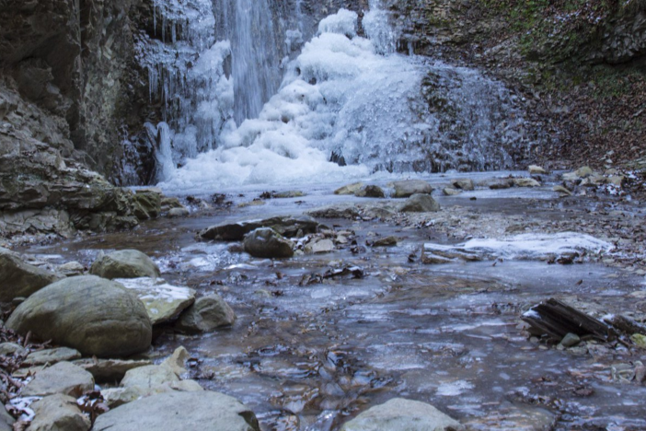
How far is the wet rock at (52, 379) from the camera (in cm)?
241.4
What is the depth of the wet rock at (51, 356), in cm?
279.5
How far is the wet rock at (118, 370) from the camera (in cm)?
268.4
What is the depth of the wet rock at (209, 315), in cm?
342.8
